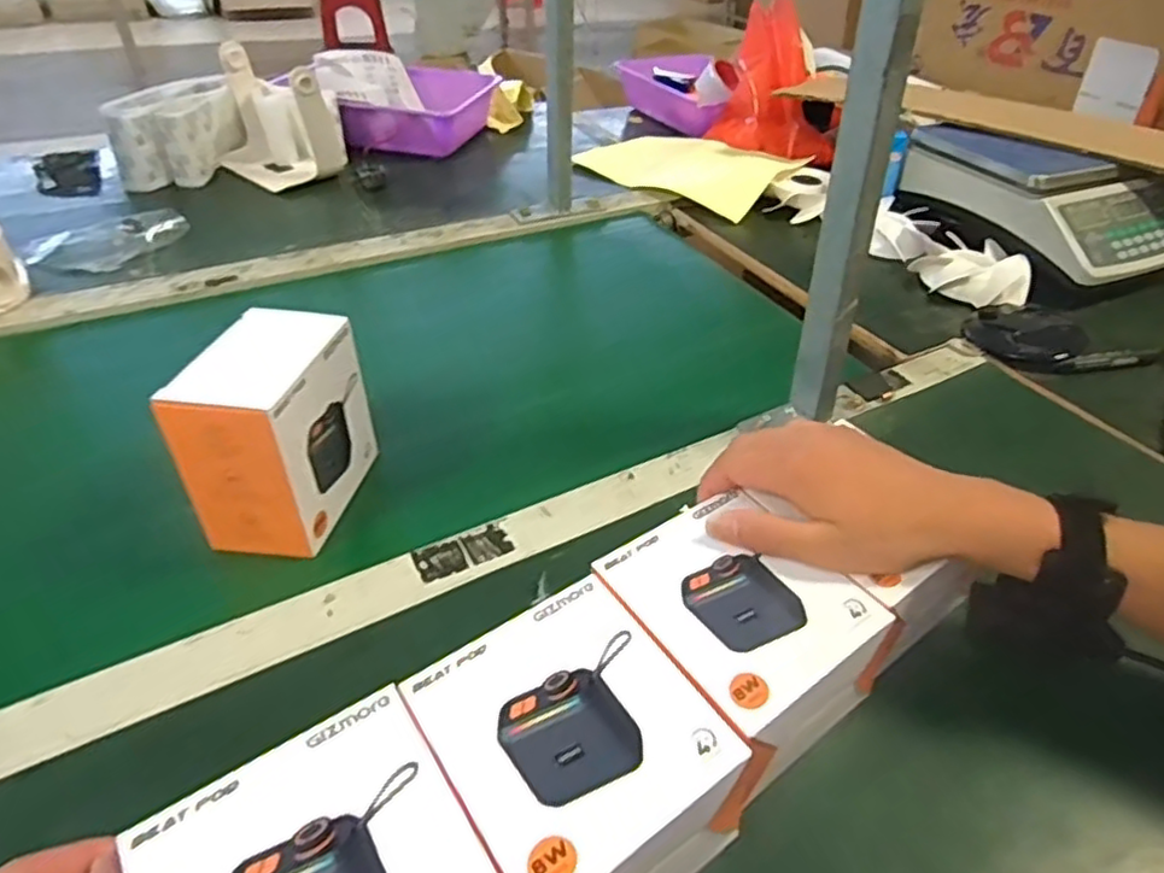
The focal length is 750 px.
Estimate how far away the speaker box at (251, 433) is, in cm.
45.7
